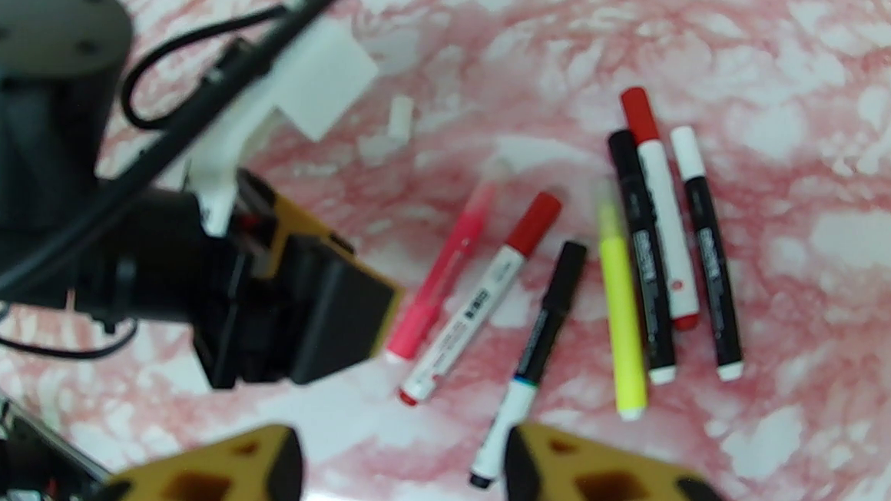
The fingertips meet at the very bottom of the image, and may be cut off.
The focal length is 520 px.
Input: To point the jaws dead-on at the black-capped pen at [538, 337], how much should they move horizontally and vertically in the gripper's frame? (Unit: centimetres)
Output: Aligning the claw with the black-capped pen at [538, 337] in the tool frame takes 6.8 cm right and 9.7 cm down.
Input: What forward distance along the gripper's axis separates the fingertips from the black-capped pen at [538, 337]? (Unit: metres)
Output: The black-capped pen at [538, 337] is 0.138 m ahead.
